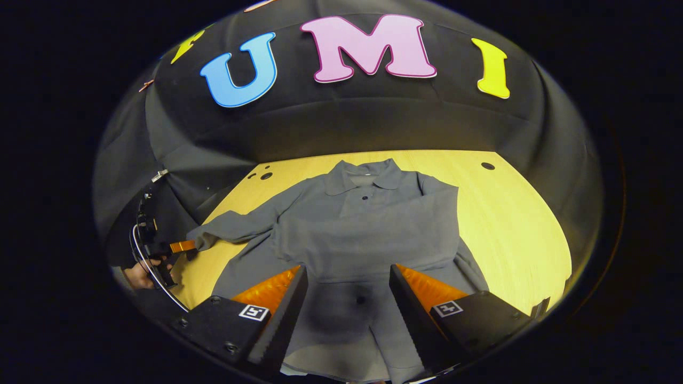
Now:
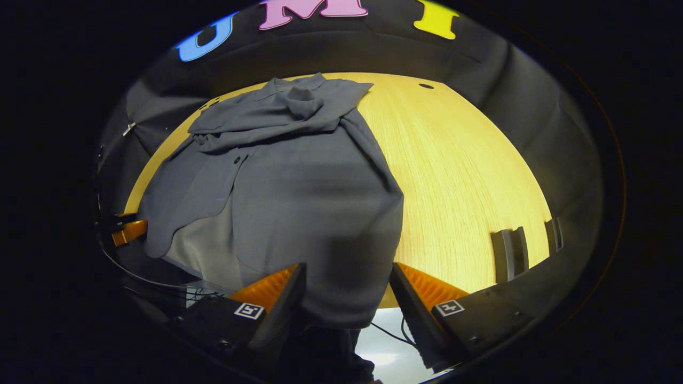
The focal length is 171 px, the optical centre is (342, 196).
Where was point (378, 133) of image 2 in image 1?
[478, 260]
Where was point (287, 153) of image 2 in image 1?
hidden
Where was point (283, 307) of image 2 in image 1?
on the gripper
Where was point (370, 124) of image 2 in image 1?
[470, 248]
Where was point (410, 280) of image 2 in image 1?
on the gripper
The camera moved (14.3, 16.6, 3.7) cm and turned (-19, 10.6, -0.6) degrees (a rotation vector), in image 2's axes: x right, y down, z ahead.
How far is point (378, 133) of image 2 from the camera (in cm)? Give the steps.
Same point in image 1: (478, 260)
Lens distortion: too large to triangulate
Depth by eye ~ 25.5 cm
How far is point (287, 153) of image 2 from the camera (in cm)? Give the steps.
Same point in image 1: hidden, so can't triangulate
Depth by eye ~ 23.0 cm
